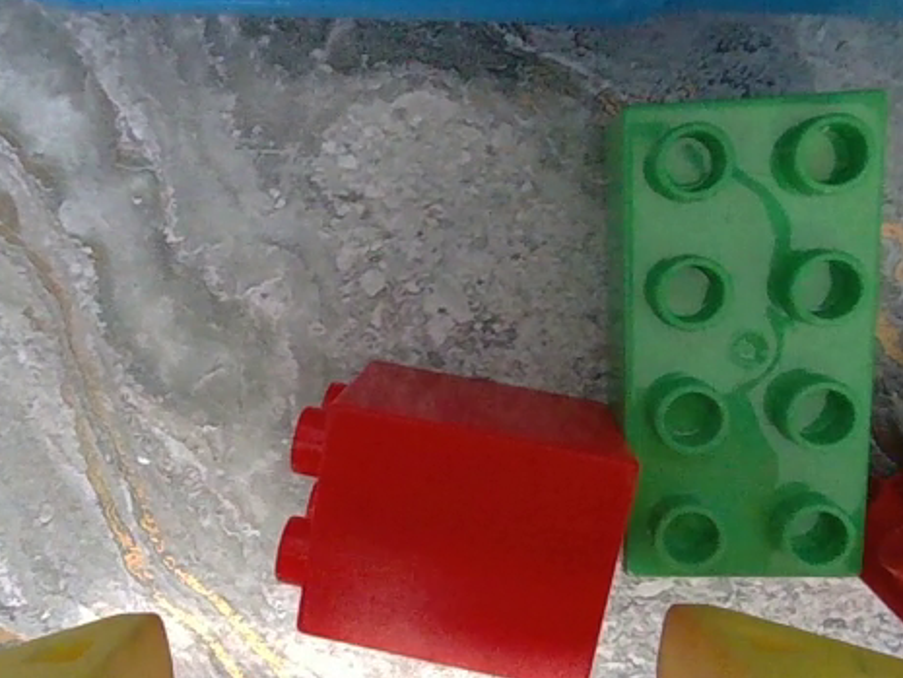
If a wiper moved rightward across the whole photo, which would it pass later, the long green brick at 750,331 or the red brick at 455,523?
The long green brick.
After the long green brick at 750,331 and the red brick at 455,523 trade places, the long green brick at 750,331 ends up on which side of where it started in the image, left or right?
Left.
